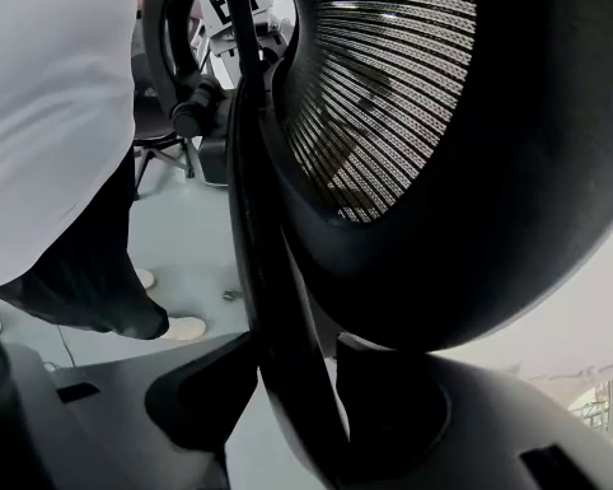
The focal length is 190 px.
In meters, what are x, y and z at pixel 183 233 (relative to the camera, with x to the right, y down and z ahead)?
(-0.691, -0.064, 0.968)

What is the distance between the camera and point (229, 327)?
85.7cm

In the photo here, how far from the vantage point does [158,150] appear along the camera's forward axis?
0.992 metres

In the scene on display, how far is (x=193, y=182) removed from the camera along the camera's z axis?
113.2 cm

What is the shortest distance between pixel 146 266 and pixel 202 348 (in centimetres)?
108.1

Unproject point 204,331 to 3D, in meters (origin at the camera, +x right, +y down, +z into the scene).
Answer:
(-0.471, 0.402, 0.780)

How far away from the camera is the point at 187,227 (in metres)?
0.993

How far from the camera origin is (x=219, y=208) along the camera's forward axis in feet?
3.713

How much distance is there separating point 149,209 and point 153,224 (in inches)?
4.50

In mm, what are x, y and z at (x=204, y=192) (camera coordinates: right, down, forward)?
(-663, -340, 1131)

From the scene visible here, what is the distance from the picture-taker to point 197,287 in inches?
34.70

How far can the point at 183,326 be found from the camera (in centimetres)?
73.6

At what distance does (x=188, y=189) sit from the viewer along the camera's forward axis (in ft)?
3.598

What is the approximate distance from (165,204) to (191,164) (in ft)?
1.186

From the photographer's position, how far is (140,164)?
0.903 m
